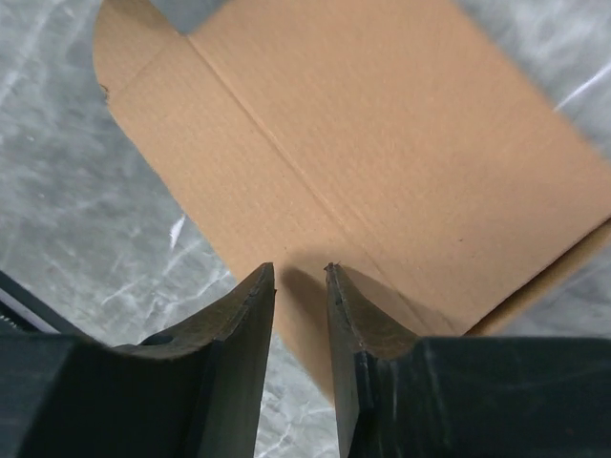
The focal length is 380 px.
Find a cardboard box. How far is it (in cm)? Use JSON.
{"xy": [361, 134], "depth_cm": 15.1}
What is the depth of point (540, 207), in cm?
14.1
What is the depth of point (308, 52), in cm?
15.7
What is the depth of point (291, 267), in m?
0.156
